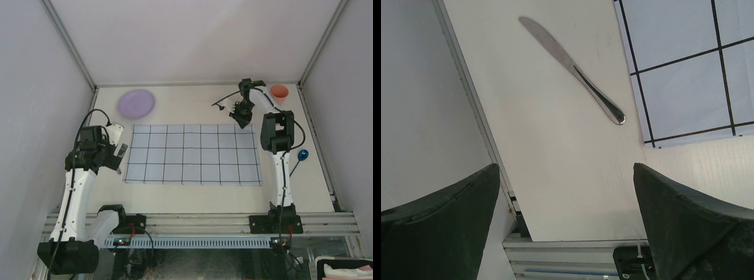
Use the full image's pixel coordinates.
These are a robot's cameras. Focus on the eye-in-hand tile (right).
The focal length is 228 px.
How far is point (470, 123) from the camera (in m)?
0.418
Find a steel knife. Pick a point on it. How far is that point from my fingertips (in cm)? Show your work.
Where the fingertips would meet: pixel (565, 168), depth ~ 14.9 cm
Steel knife: pixel (573, 70), depth ~ 28.7 cm
Forward = object depth - fingertip depth = 28.7 - 14.9 = 13.8 cm
Right of the fingertips ~ 0.8 cm
Down from the fingertips ~ -10.7 cm
Distance = sqrt(forward**2 + right**2 + down**2) = sqrt(13.8**2 + 0.8**2 + (-10.7)**2) = 17.5 cm
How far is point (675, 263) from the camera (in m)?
0.092
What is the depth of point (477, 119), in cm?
42.7
